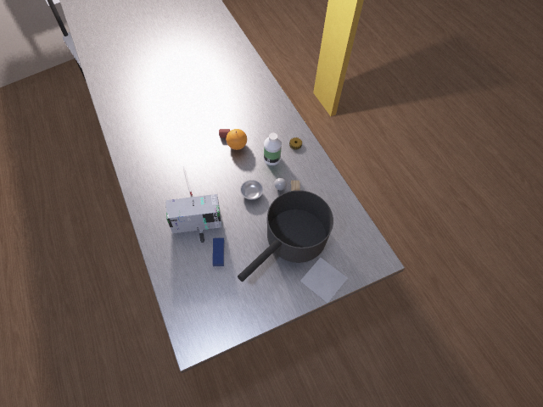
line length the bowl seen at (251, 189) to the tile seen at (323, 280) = 0.40 m.
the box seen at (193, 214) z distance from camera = 1.20 m.
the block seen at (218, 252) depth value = 1.23 m.
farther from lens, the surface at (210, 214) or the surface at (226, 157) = The surface at (226, 157).
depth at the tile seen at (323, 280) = 1.21 m.
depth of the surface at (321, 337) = 1.98 m.
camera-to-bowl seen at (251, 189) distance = 1.37 m.
